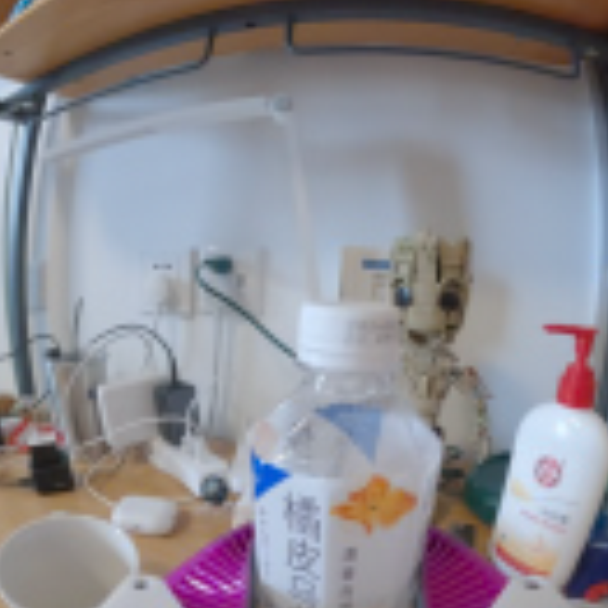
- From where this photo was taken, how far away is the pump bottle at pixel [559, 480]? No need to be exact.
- 193 millimetres
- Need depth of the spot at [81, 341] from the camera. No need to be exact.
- 552 millimetres
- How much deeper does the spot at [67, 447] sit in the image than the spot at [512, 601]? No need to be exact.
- 313 millimetres
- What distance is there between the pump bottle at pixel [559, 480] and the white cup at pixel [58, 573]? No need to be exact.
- 316 millimetres
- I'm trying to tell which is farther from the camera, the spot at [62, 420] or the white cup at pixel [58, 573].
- the spot at [62, 420]
